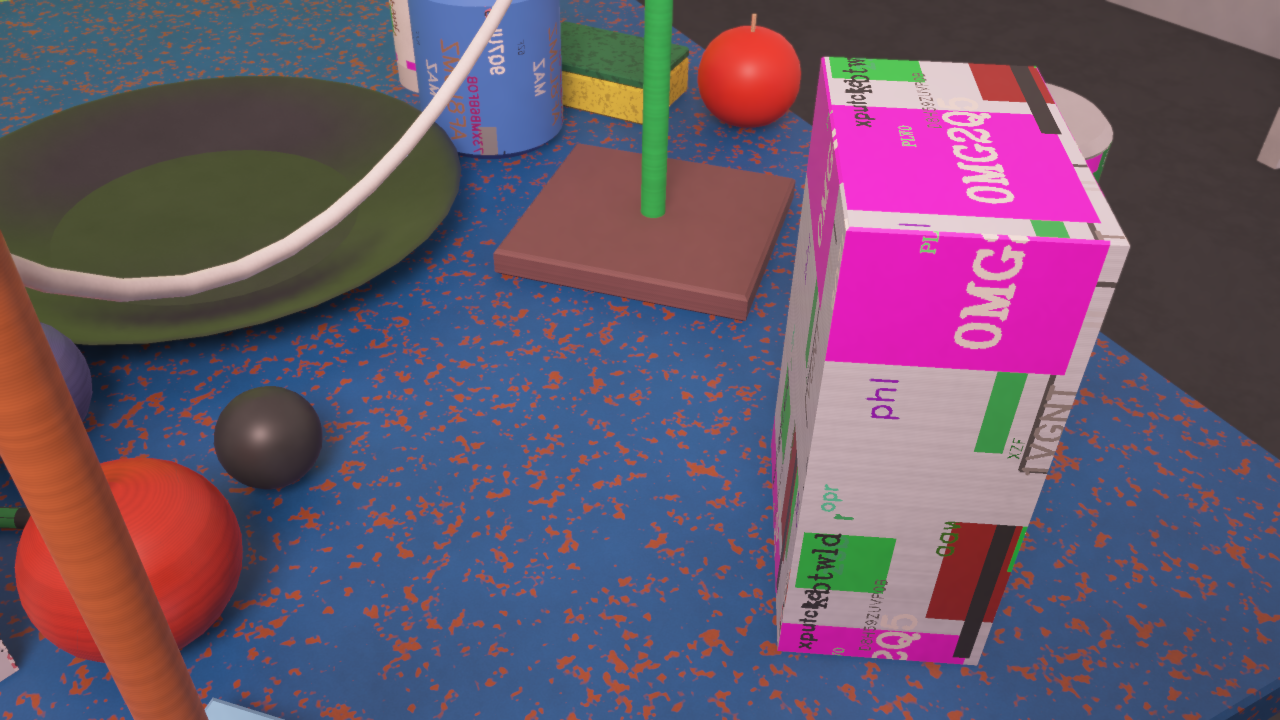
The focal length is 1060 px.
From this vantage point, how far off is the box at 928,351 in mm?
The camera is 276 mm from the box at 928,351.

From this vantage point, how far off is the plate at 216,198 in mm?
The camera is 579 mm from the plate at 216,198.

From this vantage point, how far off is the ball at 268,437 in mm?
The camera is 391 mm from the ball at 268,437.

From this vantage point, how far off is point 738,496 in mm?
The camera is 417 mm from point 738,496.

